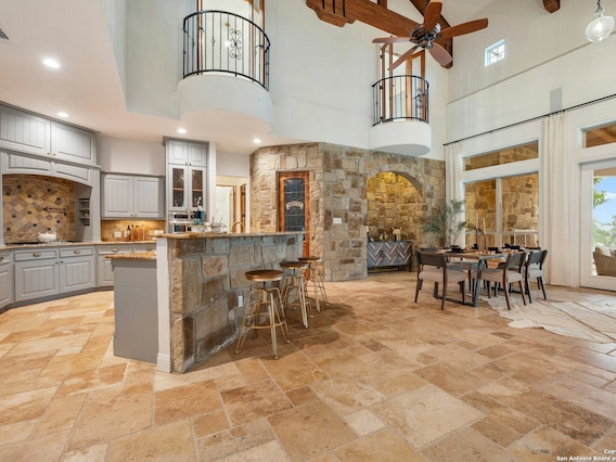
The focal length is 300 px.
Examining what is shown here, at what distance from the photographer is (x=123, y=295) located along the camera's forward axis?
8.12ft

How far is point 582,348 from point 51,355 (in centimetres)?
474

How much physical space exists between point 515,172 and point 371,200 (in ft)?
10.9

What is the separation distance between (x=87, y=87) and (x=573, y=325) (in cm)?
647

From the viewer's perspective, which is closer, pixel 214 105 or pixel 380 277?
pixel 214 105

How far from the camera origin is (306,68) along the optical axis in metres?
5.93

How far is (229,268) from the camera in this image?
2880 mm

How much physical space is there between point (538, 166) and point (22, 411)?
7.99 m

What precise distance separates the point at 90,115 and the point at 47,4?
238 cm

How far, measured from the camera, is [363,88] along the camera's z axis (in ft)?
21.6

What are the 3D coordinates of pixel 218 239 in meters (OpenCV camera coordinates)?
(-0.81, 0.07, 2.66)

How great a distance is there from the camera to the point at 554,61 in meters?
5.72

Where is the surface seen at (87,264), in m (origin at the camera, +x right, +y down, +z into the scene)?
(-3.71, 0.56, 4.90)

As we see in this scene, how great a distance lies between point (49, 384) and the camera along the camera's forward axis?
6.85 ft

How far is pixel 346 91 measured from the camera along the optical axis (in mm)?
6388

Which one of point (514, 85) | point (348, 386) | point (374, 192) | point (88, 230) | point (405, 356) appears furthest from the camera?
point (374, 192)

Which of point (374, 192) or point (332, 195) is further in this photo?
point (374, 192)

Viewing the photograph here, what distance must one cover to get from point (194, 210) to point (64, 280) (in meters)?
3.14

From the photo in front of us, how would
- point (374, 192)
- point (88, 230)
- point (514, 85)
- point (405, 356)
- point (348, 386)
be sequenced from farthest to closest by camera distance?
point (374, 192) > point (514, 85) > point (88, 230) > point (405, 356) > point (348, 386)

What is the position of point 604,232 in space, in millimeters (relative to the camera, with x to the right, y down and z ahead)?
(5146, 28, 5237)

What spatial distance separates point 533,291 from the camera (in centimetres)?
517

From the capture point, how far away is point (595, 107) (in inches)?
203
